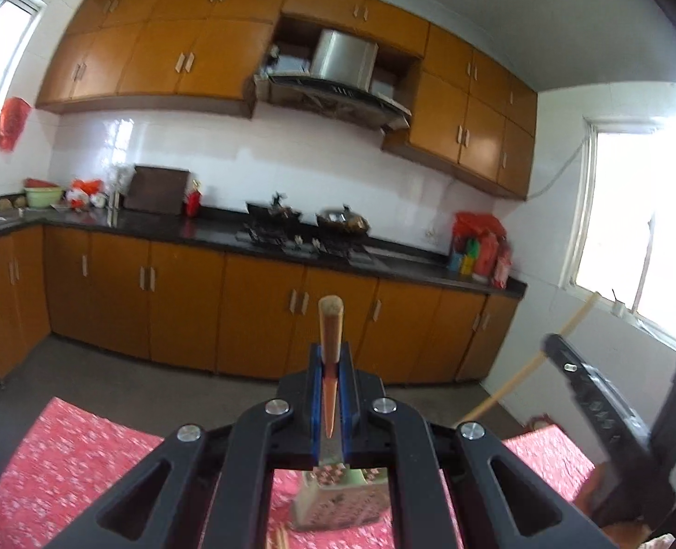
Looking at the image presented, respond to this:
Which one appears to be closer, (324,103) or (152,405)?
(152,405)

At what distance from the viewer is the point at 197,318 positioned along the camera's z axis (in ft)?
4.05

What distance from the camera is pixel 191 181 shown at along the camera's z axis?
1535mm

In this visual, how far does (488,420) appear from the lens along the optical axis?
1479 mm

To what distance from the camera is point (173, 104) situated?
1231 mm

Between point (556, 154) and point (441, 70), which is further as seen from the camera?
point (556, 154)

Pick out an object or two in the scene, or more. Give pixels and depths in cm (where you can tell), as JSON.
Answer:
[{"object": "window", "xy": [632, 220]}, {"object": "wall", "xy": [220, 164], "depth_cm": 155.2}, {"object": "long black counter", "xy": [220, 237], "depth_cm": 126.3}]

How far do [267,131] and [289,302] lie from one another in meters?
1.06

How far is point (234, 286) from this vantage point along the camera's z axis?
1.24m

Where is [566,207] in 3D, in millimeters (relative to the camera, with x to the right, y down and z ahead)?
(1516, -451, 1401)

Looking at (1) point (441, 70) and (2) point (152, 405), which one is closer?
(2) point (152, 405)

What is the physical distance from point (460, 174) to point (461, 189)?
25.7cm

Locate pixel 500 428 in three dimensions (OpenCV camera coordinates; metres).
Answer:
(1.047, 0.969, 1.411)

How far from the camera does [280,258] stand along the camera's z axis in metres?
1.25

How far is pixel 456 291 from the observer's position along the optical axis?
60.35 inches

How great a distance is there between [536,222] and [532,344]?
2.784 feet

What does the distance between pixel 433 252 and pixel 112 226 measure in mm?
2052

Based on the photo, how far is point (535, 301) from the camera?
159.3 centimetres
